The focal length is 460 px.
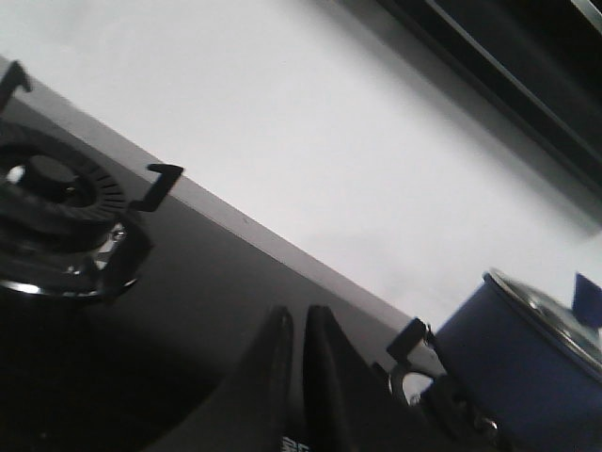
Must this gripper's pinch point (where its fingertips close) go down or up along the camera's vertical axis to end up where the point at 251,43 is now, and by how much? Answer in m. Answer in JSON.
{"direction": "up", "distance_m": 0.221}

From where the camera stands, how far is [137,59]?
52.8cm

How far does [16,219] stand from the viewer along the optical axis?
264 millimetres

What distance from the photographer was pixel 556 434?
343mm

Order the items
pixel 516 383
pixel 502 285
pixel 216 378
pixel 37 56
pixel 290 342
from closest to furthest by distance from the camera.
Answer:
pixel 290 342 → pixel 216 378 → pixel 516 383 → pixel 502 285 → pixel 37 56

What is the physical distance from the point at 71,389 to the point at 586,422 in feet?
1.123

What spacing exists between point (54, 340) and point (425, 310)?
0.562m

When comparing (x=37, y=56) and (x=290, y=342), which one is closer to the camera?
(x=290, y=342)

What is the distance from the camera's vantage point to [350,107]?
579 millimetres

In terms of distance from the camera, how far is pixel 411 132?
0.602 m

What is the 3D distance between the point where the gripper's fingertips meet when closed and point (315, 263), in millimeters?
520

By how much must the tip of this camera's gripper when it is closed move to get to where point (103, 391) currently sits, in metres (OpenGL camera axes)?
(-0.102, -0.062, -0.126)

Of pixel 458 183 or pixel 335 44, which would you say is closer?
pixel 335 44

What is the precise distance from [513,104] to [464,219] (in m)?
0.179

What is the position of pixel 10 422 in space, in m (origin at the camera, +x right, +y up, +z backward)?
(-0.124, -0.092, -0.200)

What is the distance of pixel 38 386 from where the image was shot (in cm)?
22.1

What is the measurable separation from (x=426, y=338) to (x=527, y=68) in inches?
13.18

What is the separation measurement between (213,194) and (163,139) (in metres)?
0.090

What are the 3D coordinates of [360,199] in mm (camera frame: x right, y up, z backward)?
(80, 11, -626)

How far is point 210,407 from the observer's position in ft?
0.228

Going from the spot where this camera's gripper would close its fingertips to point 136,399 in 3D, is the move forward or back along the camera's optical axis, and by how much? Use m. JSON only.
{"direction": "forward", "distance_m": 0.135}

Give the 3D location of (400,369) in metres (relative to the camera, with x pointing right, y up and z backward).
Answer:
(0.099, -0.162, -0.467)

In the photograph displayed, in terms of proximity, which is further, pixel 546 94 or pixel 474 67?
pixel 546 94

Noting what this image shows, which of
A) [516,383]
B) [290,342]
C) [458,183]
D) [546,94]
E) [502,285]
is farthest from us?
[458,183]

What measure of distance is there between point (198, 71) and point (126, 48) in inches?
3.19

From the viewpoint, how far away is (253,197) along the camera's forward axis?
60.5 centimetres

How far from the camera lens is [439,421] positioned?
0.401 metres
